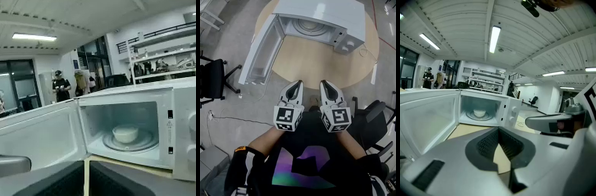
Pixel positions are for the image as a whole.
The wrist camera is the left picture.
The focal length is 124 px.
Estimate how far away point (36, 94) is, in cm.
451.0
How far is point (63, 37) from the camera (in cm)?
383.3
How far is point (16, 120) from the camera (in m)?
0.34
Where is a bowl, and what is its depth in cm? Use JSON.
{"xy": [125, 134], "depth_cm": 44.3}
